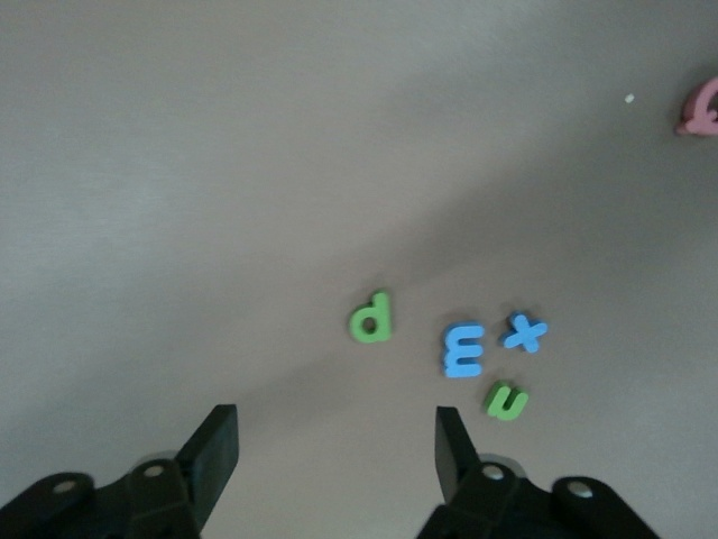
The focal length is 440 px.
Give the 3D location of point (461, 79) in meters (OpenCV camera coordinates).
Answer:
(0.056, -0.110, 0.244)

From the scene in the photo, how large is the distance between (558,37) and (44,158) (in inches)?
11.58

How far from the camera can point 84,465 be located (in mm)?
292

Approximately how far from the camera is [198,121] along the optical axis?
0.240 meters

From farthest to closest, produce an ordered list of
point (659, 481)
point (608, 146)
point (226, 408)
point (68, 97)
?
point (659, 481) → point (608, 146) → point (68, 97) → point (226, 408)

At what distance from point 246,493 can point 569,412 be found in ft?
0.785

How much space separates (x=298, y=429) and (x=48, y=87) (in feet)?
0.819

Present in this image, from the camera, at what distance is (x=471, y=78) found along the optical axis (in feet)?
0.802

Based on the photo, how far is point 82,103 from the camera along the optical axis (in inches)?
9.16

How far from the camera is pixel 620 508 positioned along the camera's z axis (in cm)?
9.7

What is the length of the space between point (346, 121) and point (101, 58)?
0.436 ft

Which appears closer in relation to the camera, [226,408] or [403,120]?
[226,408]

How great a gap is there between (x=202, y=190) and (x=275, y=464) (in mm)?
192

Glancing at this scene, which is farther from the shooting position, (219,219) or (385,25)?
(219,219)

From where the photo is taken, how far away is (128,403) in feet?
0.926

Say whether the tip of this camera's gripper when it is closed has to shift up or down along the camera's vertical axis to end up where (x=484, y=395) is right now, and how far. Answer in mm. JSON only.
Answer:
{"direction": "down", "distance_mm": 23}

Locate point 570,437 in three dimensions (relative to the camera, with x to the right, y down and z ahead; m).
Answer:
(0.153, 0.120, 0.318)

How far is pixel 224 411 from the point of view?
0.149 m

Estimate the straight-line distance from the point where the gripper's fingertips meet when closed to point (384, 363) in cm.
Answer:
12.8

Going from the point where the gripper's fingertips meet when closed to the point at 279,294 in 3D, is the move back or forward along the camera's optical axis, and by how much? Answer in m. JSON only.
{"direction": "forward", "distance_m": 0.106}

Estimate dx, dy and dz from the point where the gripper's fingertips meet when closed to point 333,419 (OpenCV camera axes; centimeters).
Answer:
(-0.9, 3.7, 13.4)

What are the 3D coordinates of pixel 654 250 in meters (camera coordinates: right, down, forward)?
(0.192, -0.015, 0.283)

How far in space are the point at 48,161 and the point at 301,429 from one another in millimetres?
223

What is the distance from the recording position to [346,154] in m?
0.251

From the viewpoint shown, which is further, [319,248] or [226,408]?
[319,248]

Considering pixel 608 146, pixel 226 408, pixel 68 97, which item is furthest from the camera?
pixel 608 146

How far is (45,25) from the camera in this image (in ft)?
0.728
